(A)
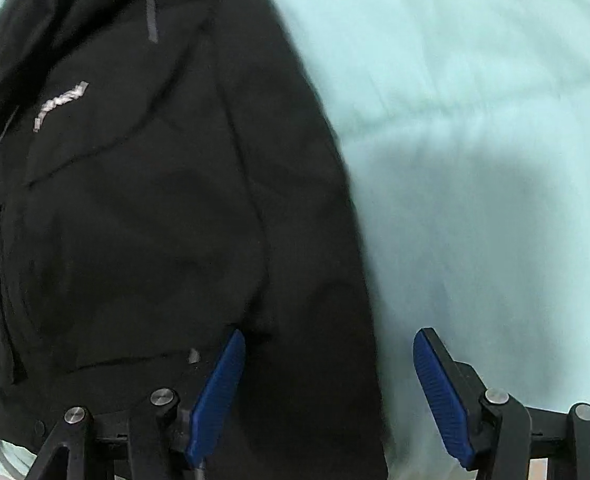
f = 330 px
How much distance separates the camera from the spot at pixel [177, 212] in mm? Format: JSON {"answer_mm": 157}
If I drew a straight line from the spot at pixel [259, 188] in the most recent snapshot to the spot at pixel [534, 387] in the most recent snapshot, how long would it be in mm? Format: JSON {"answer_mm": 183}
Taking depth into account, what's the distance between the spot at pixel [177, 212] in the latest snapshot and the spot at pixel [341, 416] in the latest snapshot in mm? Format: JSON {"answer_mm": 127}
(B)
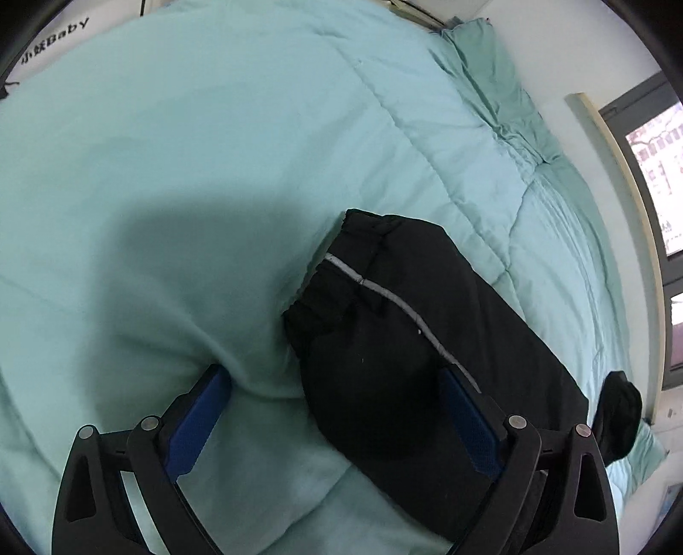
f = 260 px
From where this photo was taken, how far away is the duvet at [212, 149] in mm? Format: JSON {"answer_mm": 97}
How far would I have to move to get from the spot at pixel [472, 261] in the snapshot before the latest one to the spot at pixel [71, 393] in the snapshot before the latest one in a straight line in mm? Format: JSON {"answer_mm": 243}
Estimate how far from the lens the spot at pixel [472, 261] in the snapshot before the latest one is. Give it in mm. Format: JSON {"answer_mm": 143}
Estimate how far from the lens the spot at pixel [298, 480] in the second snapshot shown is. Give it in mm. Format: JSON {"answer_mm": 89}
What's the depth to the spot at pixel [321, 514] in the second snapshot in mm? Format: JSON {"answer_mm": 88}
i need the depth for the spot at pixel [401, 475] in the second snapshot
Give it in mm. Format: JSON {"answer_mm": 94}
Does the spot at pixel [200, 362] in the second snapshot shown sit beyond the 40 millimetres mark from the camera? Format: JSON {"answer": true}
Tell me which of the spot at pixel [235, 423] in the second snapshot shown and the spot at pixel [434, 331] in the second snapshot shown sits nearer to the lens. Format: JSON {"answer": "spot at pixel [235, 423] in the second snapshot shown"}
